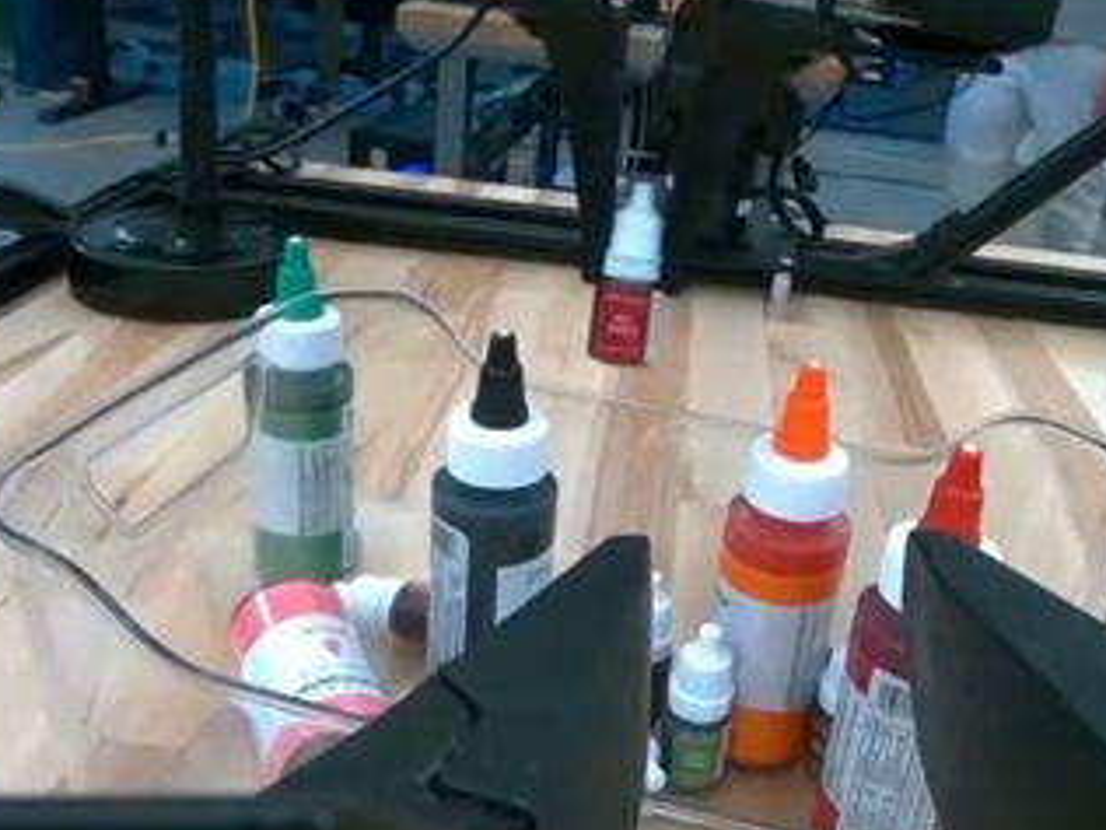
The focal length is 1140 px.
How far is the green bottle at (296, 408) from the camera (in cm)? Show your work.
True size ~ 3.1 cm
Edge pixels: (252, 410), (350, 407)
Size in pixels = sqrt((350 - 252)**2 + (410 - 407)**2) = 98 px
Distance from the camera = focal length * true size / size in pixels = 1140 * 3.1 / 98 = 36.1 cm
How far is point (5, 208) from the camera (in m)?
0.63
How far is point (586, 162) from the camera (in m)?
0.30
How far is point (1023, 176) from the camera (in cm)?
77.1
